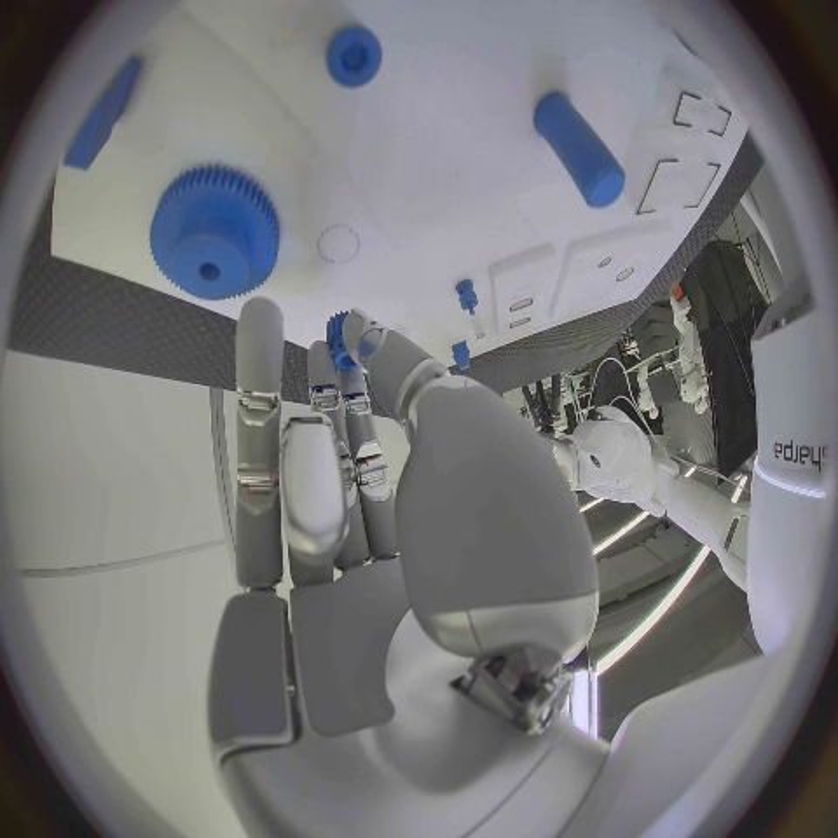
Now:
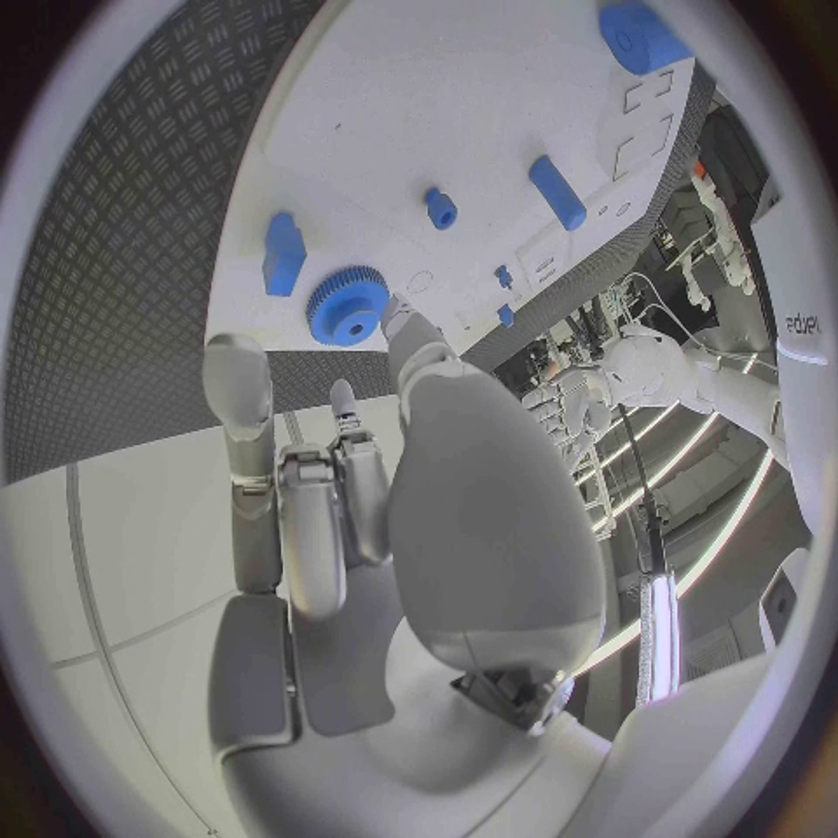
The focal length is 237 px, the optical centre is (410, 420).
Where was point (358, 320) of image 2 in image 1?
[211, 254]
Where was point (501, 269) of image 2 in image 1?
[466, 285]
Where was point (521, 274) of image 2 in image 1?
[489, 305]
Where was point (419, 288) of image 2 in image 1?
[340, 258]
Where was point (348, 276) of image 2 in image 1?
[208, 178]
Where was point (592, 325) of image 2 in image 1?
[548, 402]
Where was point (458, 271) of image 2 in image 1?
[402, 255]
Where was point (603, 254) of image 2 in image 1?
[582, 326]
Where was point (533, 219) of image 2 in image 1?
[522, 225]
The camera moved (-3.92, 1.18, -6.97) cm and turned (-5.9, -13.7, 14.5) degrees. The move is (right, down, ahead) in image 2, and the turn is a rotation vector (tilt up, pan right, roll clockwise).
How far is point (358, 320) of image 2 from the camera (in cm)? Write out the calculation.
In image 1: (211, 254)
Lens distortion: too large to triangulate
Depth by eye ≈ 15.1 cm
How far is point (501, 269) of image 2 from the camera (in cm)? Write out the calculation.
In image 1: (466, 285)
Lens distortion: too large to triangulate
Depth by eye ≈ 21.7 cm
